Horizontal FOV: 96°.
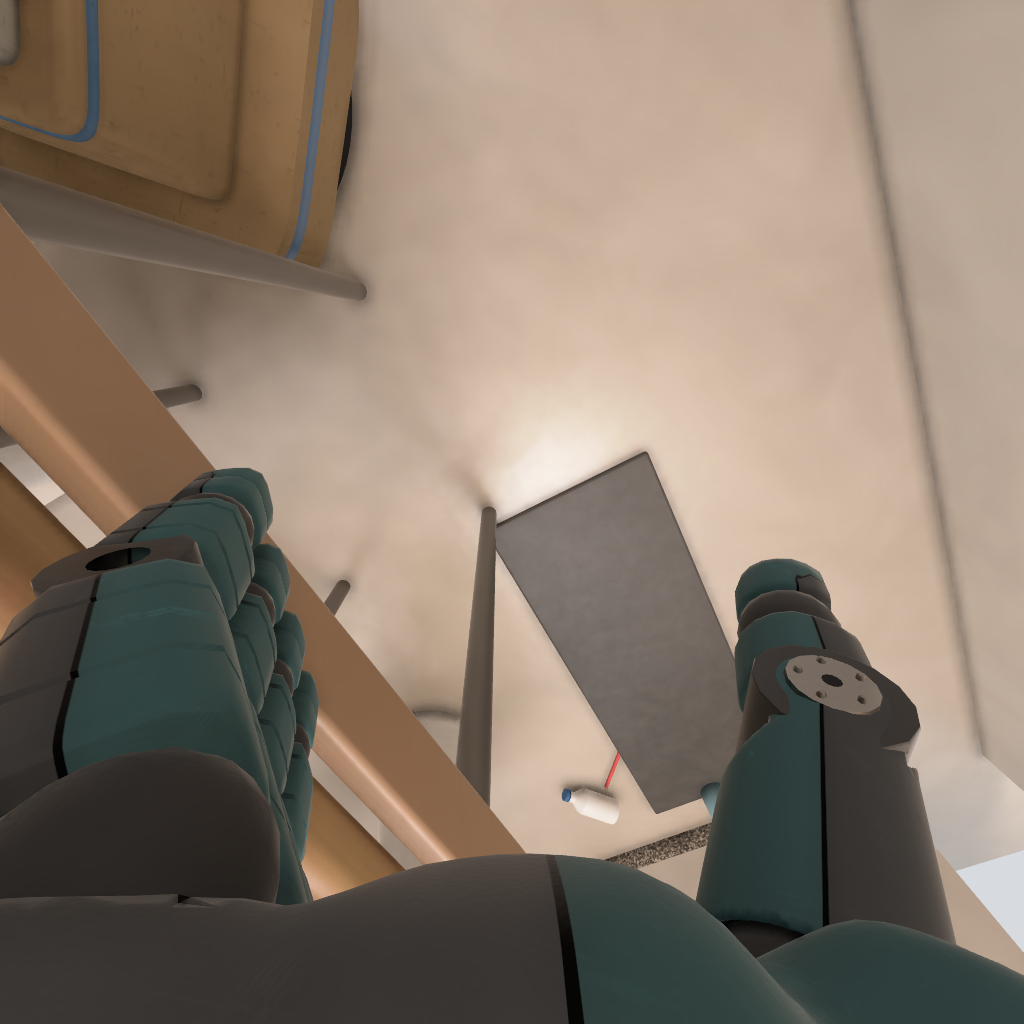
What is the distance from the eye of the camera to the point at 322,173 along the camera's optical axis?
75.3 cm

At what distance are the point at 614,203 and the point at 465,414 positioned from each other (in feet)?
1.613

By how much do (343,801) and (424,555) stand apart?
929 millimetres

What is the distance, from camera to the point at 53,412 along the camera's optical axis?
168 millimetres

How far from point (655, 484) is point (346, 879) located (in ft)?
3.149

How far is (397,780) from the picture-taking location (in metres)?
0.251

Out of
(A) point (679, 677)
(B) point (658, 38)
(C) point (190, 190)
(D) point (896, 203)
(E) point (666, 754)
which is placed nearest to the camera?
(C) point (190, 190)

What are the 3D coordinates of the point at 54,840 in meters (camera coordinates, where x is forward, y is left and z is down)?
(0.037, 0.038, 0.027)

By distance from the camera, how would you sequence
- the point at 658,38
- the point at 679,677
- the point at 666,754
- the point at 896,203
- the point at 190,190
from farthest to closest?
the point at 666,754 > the point at 679,677 > the point at 896,203 > the point at 658,38 > the point at 190,190

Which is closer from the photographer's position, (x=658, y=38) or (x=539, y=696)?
(x=658, y=38)

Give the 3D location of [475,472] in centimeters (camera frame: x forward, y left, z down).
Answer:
(105.0, 8.4, -9.1)

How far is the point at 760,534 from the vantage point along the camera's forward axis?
3.696ft

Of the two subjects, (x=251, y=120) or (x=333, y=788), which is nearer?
(x=251, y=120)

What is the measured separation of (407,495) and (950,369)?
3.773 feet

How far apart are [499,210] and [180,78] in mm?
492

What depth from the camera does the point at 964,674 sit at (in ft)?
4.297

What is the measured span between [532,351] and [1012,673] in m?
1.424

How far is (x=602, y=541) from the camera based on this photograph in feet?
3.621

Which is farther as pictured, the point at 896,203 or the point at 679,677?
the point at 679,677

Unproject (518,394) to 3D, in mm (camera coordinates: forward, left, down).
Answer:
(986, -14, -254)

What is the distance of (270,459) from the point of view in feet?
3.372

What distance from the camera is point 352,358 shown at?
0.951 m

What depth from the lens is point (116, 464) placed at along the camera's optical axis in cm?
18.2
